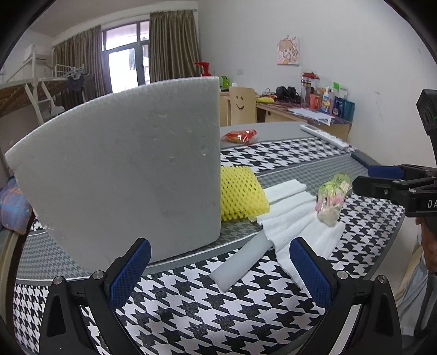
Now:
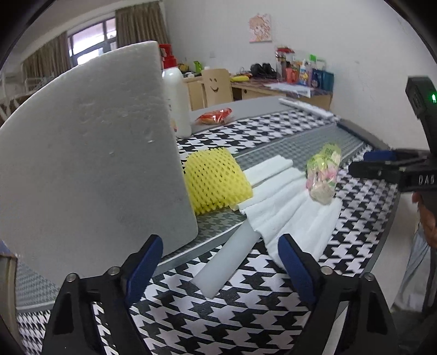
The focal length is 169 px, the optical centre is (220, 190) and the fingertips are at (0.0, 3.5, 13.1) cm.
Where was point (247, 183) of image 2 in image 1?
[265, 200]
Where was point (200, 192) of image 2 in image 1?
[225, 202]
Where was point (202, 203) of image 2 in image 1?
[226, 211]
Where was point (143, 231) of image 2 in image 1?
[181, 226]
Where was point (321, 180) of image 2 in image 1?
[329, 205]
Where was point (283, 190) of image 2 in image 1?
[296, 209]
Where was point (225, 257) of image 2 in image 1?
[240, 258]
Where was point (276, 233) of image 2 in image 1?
[286, 243]
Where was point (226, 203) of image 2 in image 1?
[246, 214]
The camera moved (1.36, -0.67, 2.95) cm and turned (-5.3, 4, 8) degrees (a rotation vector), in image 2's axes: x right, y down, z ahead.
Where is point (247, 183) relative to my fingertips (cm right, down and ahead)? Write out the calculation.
In image 1: (265, 200)
Lens distortion: small
Corrected for the turn = (265, 200) rotated by (5.3, -4, -8) degrees = (252, 179)
Shift in x = 252 - 247 = 5 px, too small to triangulate
Estimated depth: about 18.8 cm
Right of the camera = (x - centre x) * depth / focal length = (247 - 220) * 18.8 / 169 = 3.0 cm
Down from the camera = (y - centre y) * depth / focal length = (183 - 190) * 18.8 / 169 = -0.8 cm
From the fingertips = (right, down, depth) - fingertips = (3.0, -0.8, 18.8) - (0.0, 3.5, 13.1) = (3.0, -4.3, 5.7) cm
Between the fingers? no
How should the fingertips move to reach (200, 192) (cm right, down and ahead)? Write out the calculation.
In image 1: (225, 202)
Lens distortion: small
Corrected for the turn = (225, 202) rotated by (5.3, -4, -8) degrees = (214, 186)
Shift in x = 214 - 200 = 14 px
Pixels from centre = 214 - 220 = -6 px
Depth = (focal length * move right - pixels from centre * move ahead) / shift = (169 * 1.36 - (-6) * 2.95) / 14 = (229.84 - (-17.7)) / 14 = 247.54 / 14 = 17.7 cm
Right of the camera = (x - centre x) * depth / focal length = (200 - 220) * 17.7 / 169 = -2.1 cm
Down from the camera = (y - centre y) * depth / focal length = (192 - 190) * 17.7 / 169 = 0.2 cm
From the fingertips = (right, down, depth) - fingertips = (-2.1, 0.2, 17.7) - (0.0, 3.5, 13.1) = (-2.1, -3.3, 4.6) cm
Between the fingers? no
